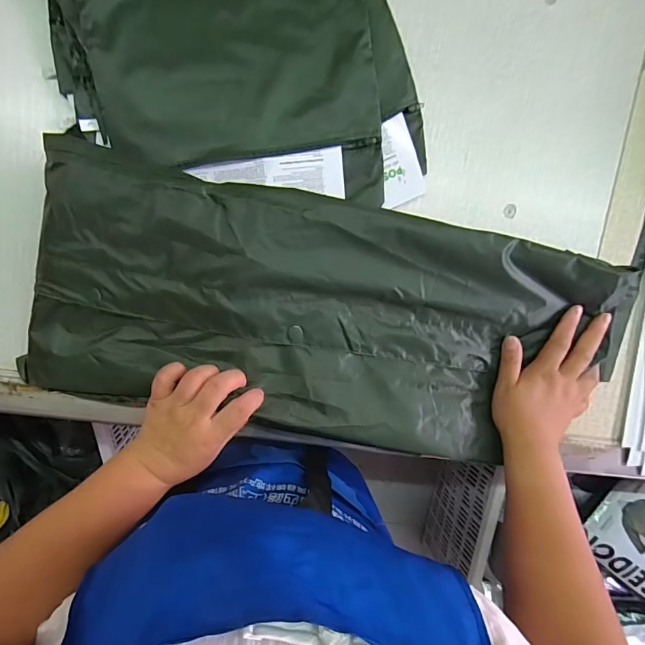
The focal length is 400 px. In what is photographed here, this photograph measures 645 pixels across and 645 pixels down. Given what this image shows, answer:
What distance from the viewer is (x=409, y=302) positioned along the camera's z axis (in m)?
0.405

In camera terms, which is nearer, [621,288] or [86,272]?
[86,272]

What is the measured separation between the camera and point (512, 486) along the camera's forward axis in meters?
0.411

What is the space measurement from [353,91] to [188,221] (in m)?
0.215

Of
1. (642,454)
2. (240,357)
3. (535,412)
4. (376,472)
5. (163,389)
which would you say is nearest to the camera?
(163,389)

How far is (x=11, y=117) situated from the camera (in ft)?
1.296

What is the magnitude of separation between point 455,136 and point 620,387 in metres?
0.361

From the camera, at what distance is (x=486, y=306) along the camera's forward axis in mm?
434

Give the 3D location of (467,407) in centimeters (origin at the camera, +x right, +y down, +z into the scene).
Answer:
(15.4, 9.4, 43.9)

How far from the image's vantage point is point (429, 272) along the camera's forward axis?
40.4cm

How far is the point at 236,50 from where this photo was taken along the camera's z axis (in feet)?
1.316

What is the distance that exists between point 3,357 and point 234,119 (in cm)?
34.6

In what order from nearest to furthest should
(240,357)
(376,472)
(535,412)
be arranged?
(240,357), (535,412), (376,472)

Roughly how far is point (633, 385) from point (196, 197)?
549mm

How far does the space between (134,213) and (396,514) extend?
1402 mm

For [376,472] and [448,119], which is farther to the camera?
[376,472]

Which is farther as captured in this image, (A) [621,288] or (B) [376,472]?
(B) [376,472]

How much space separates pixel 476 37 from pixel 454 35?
2.4cm

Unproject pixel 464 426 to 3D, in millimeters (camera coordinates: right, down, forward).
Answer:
(150, 114, 434)

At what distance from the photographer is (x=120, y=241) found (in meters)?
0.346

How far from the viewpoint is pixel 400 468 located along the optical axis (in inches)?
55.90

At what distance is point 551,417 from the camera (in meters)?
0.434

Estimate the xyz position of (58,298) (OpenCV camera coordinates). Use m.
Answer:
(-0.256, -0.023, 0.366)
